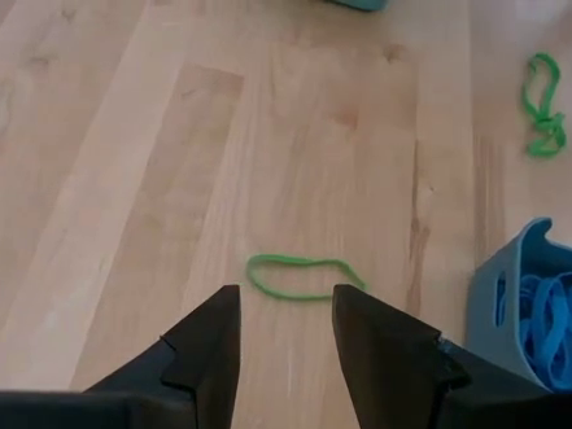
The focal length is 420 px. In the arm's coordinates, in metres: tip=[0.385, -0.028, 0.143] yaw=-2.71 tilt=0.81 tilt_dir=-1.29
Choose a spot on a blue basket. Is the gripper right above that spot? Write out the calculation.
Blue basket: pixel (537, 257)
Where the gripper would land: (228, 381)
Gap right in the image: about 0.190 m
Gap up in the image: about 0.072 m
Image right, in the arm's axes = (cos(yaw), sin(yaw)) = (cos(-2.71), sin(-2.71)) = (-0.908, -0.418)
Image up, in the arm's axes = (-sin(yaw), cos(yaw)) = (0.418, -0.908)
Move = gap right * image right + gap up * image up = 0.190 * (-0.908, -0.418) + 0.072 * (0.418, -0.908) = (-0.142, -0.145) m
New position = tip + move = (0.385, -0.028) + (-0.142, -0.145) = (0.243, -0.173) m
Distance to move = sqrt((-0.142)^2 + (-0.145)^2) = 0.203 m
Lined up (within 0.02 m)? 0.203 >= 0.02, so no
